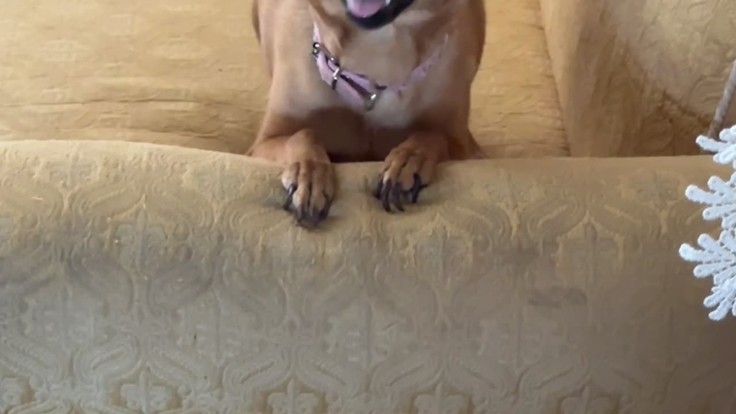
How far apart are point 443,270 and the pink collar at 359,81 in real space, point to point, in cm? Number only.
29.3
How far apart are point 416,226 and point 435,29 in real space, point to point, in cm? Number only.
29.5
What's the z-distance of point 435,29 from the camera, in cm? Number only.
121.9
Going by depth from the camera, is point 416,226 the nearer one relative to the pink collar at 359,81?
Yes.
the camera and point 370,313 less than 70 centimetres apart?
No.
